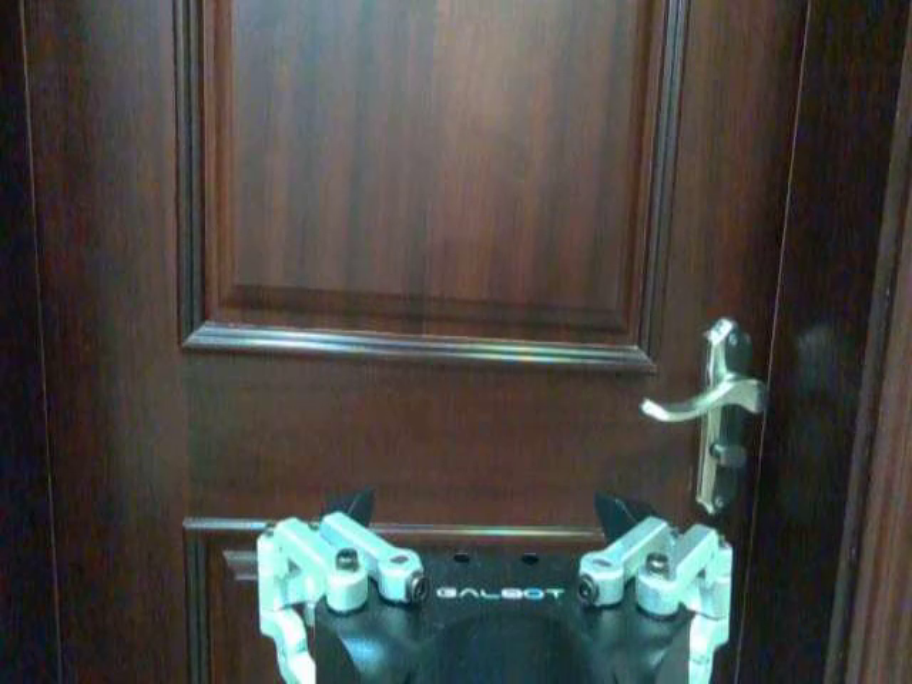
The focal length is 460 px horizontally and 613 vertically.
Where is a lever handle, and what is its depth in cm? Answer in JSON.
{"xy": [738, 391], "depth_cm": 40.3}
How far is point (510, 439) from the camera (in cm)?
42.4
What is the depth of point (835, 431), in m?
0.370
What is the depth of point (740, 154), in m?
0.408
